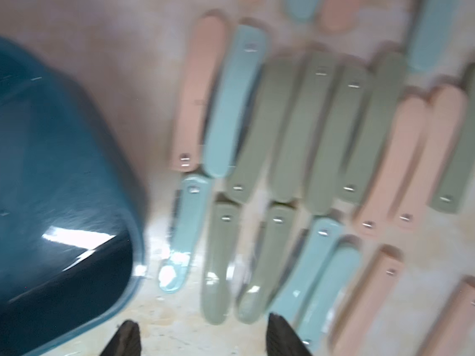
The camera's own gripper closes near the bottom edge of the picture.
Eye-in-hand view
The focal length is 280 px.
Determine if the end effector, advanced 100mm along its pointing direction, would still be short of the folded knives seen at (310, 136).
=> yes
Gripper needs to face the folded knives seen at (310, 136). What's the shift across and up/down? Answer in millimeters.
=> right by 73, up by 24
